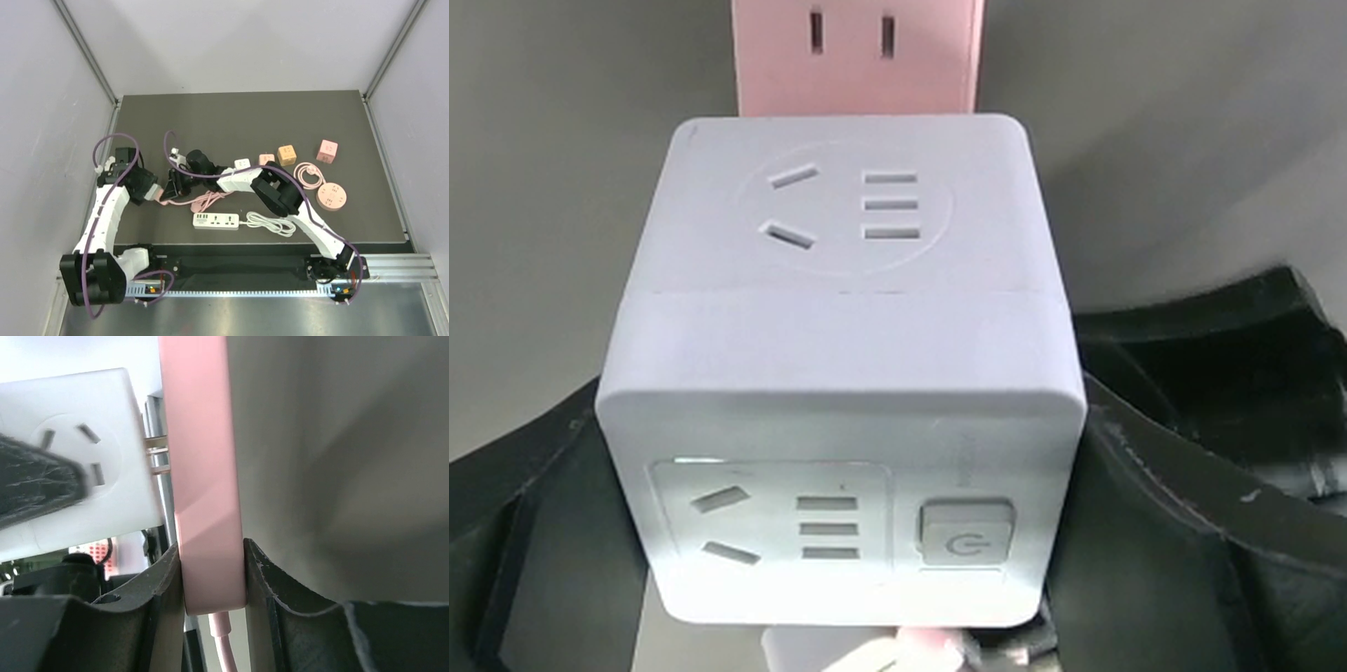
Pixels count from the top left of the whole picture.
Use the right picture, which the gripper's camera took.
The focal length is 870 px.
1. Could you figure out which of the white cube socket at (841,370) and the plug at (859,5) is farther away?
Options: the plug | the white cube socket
the plug
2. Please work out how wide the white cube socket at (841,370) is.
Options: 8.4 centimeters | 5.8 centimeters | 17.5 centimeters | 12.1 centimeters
5.8 centimeters
